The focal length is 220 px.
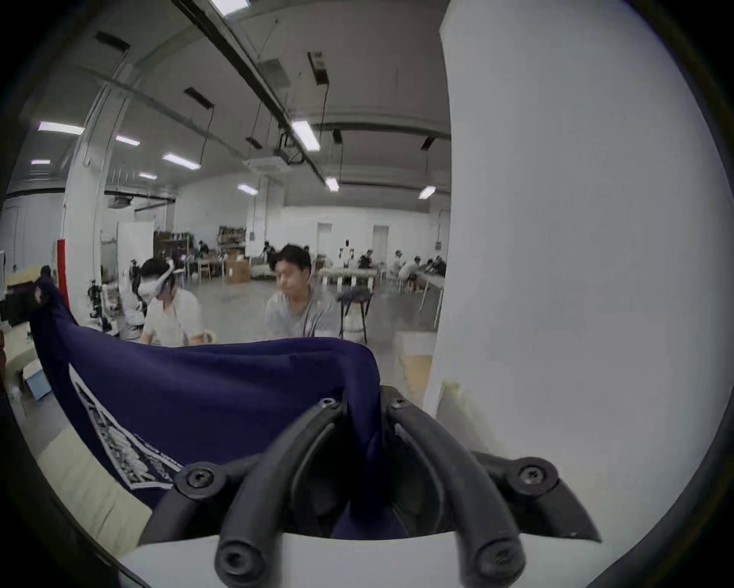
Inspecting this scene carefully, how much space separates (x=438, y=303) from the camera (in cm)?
538.6

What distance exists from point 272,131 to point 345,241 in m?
4.37

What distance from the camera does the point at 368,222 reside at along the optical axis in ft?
23.86

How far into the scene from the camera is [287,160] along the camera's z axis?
450.7cm

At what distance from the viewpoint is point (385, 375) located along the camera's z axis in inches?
91.11

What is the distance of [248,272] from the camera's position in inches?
266.46

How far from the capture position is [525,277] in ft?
1.60

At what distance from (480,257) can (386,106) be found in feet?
16.34

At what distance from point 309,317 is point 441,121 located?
508.0 cm

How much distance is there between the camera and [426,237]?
23.866 ft

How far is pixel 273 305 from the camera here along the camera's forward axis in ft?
3.83

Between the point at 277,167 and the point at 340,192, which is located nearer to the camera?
the point at 277,167

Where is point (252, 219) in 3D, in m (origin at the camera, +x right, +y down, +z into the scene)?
(-4.229, -2.783, 7.017)

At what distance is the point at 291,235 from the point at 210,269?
3.37 m

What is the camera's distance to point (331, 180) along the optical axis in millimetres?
6577

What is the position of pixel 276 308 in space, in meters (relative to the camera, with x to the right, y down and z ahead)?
(-0.507, 0.077, 1.157)

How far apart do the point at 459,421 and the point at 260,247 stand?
26.649 feet

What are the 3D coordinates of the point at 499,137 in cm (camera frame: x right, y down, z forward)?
(46.5, -55.1, 53.7)

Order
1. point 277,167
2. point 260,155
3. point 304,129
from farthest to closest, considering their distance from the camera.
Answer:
1. point 277,167
2. point 260,155
3. point 304,129

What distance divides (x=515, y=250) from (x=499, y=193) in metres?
0.23

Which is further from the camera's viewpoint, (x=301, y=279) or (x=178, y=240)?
(x=178, y=240)

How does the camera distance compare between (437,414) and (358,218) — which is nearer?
(437,414)

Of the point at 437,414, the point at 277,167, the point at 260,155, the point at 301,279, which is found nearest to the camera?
the point at 437,414
